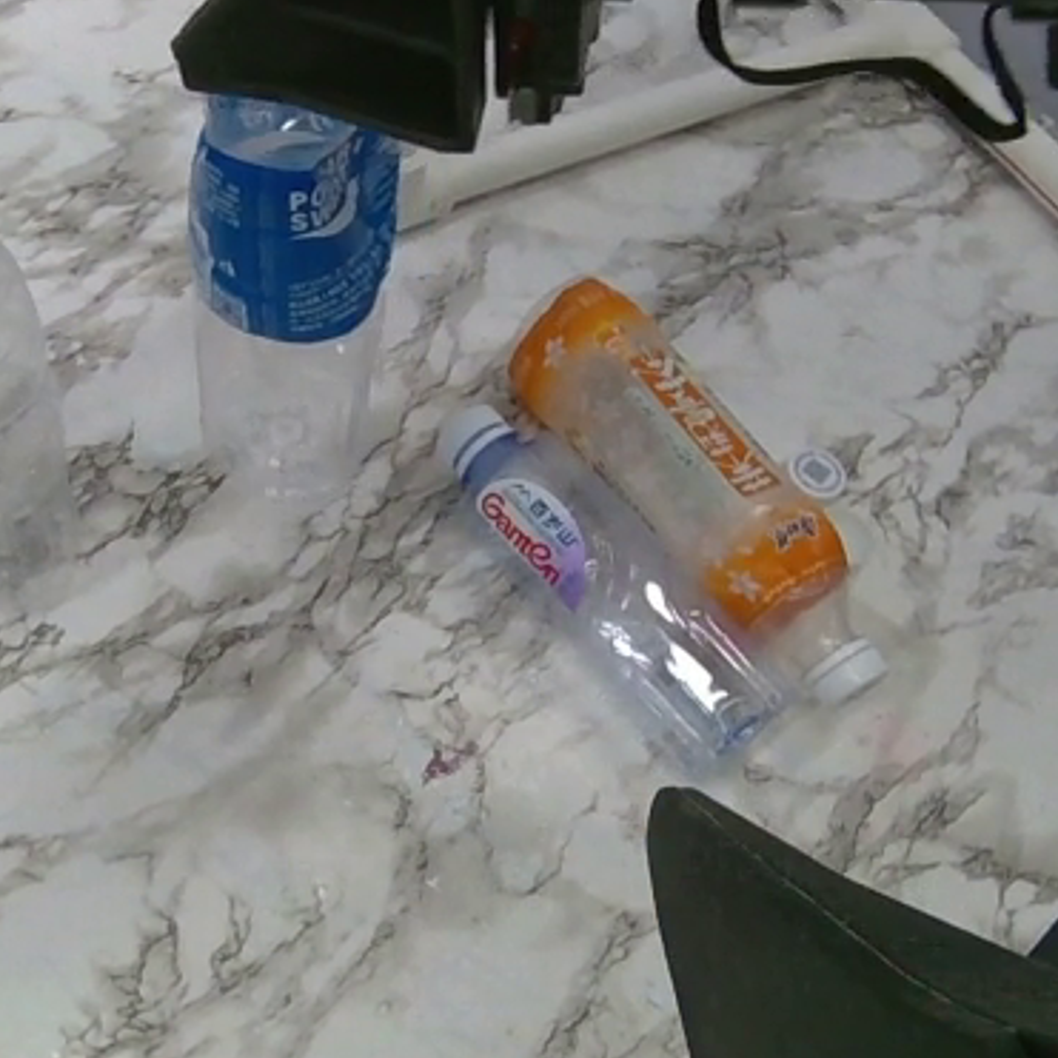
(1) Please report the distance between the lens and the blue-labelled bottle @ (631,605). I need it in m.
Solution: 0.482 m
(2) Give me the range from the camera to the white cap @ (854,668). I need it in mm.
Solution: 441 mm
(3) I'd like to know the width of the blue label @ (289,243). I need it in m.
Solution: 0.060 m
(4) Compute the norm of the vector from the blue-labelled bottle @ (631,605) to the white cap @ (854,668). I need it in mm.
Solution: 93 mm
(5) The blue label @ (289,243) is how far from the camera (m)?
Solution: 0.321 m
